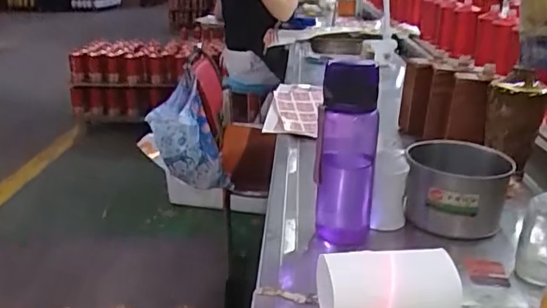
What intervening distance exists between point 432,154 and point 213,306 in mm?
1053

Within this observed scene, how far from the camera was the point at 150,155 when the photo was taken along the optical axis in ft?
7.280

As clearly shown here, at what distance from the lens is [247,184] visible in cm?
149.3

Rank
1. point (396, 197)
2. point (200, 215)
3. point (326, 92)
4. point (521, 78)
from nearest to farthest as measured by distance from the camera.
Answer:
point (326, 92) < point (396, 197) < point (521, 78) < point (200, 215)

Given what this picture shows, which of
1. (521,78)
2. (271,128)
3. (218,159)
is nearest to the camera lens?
(521,78)

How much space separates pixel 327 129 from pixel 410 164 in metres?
0.129

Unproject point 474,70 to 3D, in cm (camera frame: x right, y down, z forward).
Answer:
(35.4, -14.7, 95.2)

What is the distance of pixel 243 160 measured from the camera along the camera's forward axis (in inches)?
66.40

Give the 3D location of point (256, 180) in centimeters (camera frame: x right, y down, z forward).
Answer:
(-4.7, 7.2, 147.9)

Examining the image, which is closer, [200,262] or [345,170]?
[345,170]

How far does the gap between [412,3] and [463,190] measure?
6.482ft

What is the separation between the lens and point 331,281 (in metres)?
0.529

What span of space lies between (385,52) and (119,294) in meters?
1.188

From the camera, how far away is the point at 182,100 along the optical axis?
4.505 ft

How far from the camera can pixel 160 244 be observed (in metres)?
1.963

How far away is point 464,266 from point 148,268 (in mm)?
1355

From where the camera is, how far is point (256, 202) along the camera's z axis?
2.239 m

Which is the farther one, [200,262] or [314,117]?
[200,262]

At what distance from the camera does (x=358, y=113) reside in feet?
2.059

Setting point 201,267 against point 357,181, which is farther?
point 201,267

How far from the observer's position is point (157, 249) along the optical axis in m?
1.931

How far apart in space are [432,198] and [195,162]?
80.8cm

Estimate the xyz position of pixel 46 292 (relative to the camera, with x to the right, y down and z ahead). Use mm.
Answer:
(-800, 486, 1906)
